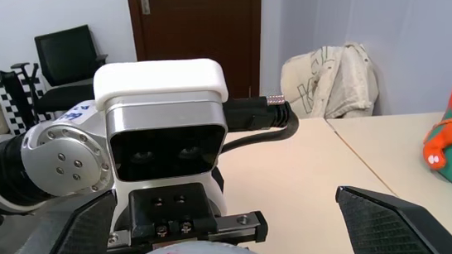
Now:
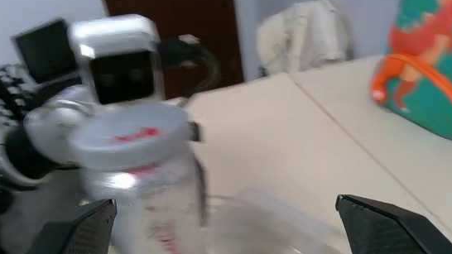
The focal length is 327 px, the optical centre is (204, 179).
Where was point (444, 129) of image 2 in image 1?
out of view
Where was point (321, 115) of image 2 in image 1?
[365, 172]
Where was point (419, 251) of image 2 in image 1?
on the gripper
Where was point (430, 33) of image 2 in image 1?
out of view
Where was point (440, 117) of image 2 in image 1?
out of view
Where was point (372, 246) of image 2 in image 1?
on the gripper
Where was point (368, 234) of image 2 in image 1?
on the gripper
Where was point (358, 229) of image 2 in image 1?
on the gripper
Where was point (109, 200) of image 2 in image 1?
on the gripper
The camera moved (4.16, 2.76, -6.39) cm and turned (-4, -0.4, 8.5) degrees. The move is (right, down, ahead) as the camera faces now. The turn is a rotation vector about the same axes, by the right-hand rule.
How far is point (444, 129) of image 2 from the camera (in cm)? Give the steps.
In image 1: out of view, so can't triangulate
Depth ≈ 42.6 cm
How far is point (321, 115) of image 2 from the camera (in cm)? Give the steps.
In image 1: (365, 172)
Lens distortion: small
Corrected for the turn = (365, 172) rotated by (4, 0.4, -8.5) degrees = (364, 125)
Parallax in x = 364 - 321 = 43 px
Pixels from centre = 364 - 204 = 160 px
Depth = (focal length × move right - pixels from centre × move ahead) / parallax = (327 × 4.16 - 160 × (-6.39)) / 43 = (1360.32 - (-1022.4)) / 43 = 2382.72 / 43 = 55.4 cm
